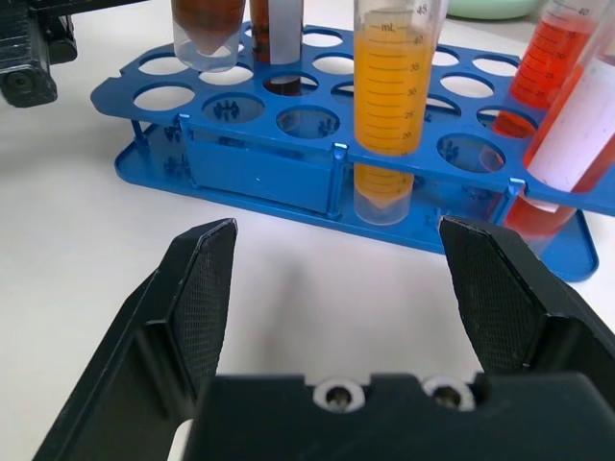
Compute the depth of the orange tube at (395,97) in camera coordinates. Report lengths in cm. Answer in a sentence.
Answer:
The orange tube at (395,97) appears at a camera distance of 14.2 cm.
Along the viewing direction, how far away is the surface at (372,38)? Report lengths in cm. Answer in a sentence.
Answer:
The estimated depth of the surface at (372,38) from the camera is 13.0 cm.
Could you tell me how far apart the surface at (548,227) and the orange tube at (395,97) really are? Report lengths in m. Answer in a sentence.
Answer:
The Euclidean distance from the surface at (548,227) to the orange tube at (395,97) measures 0.088 m.
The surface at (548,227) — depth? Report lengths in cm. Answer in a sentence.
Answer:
The camera sees the surface at (548,227) at a depth of 16.3 cm.
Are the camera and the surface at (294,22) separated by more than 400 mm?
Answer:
no
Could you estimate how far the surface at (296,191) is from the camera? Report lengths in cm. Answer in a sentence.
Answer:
In this image, the depth of the surface at (296,191) is roughly 18.5 cm.
